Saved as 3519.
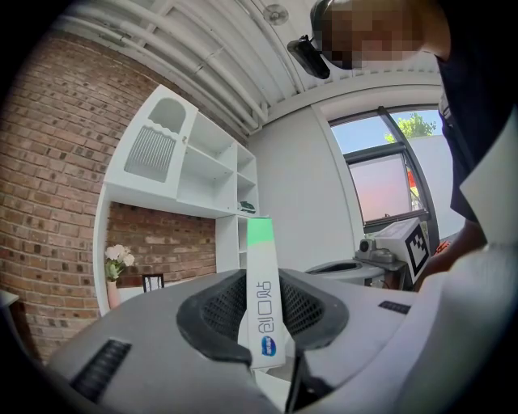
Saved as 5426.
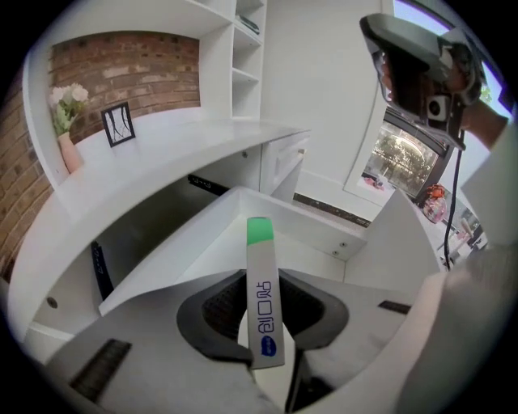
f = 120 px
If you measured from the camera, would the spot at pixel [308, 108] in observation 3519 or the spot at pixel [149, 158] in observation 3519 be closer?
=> spot at pixel [149, 158] in observation 3519
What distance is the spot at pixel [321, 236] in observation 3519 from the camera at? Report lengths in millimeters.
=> 1033
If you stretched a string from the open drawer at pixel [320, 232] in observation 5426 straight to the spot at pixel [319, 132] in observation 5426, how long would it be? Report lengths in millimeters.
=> 905
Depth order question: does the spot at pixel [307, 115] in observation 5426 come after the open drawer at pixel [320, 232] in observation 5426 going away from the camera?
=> Yes.
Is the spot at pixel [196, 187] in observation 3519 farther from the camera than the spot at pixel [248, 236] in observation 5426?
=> Yes.
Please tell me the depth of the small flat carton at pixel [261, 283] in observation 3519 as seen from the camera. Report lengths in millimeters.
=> 85
